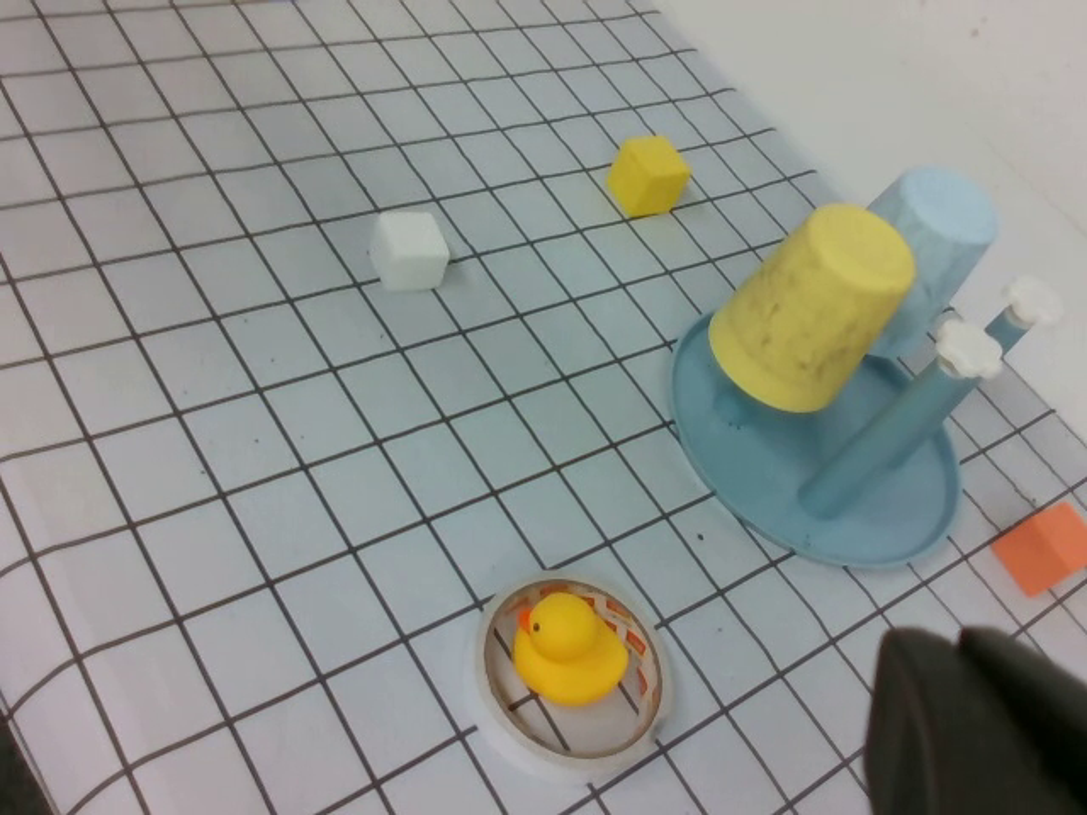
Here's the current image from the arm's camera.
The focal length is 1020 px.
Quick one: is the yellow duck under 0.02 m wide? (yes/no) no
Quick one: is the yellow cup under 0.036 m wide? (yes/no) no
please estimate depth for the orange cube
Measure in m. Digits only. 0.567
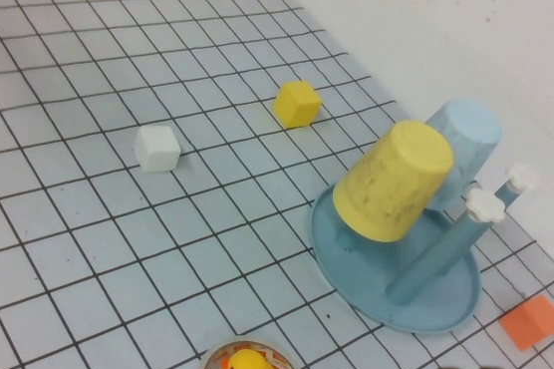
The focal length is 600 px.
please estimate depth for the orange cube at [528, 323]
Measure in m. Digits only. 0.568
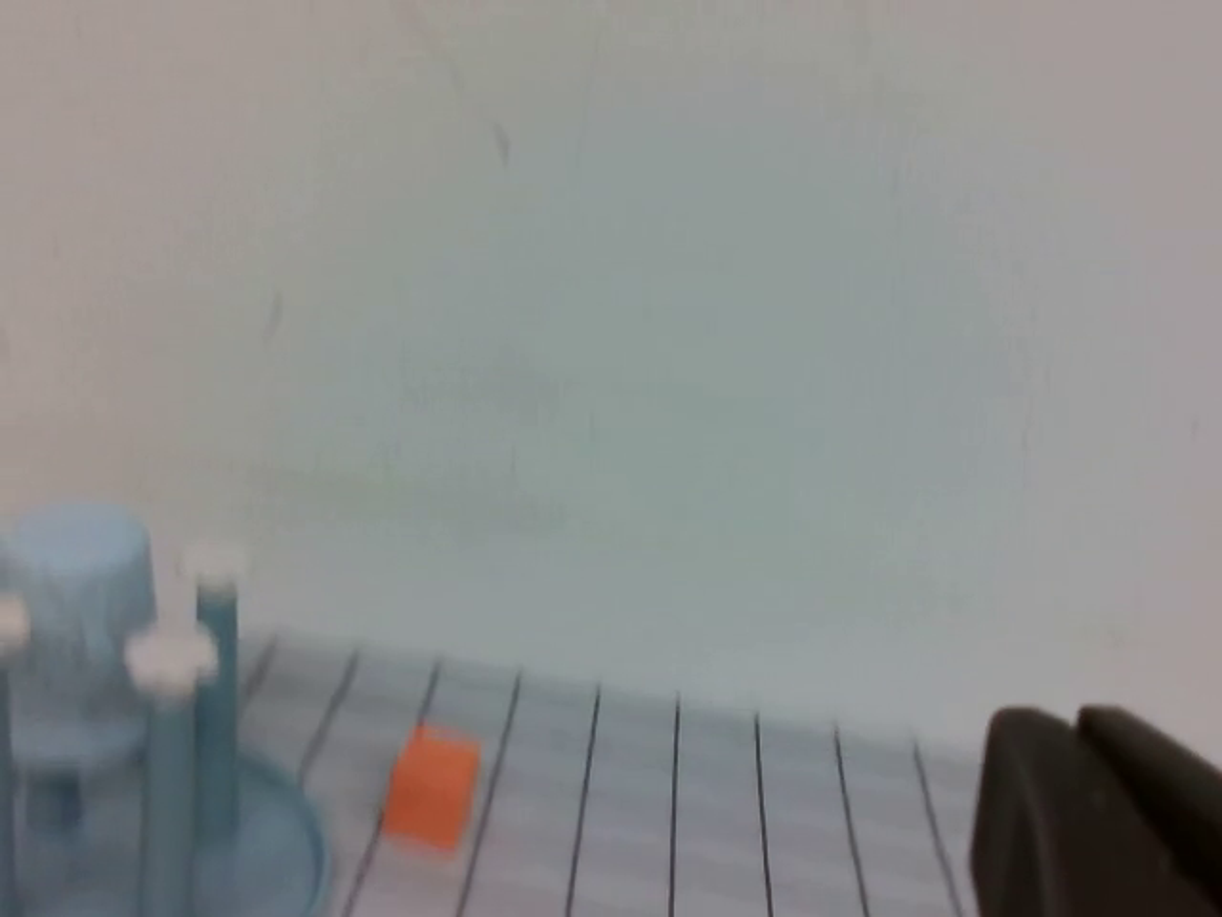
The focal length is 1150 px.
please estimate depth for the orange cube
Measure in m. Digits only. 0.546
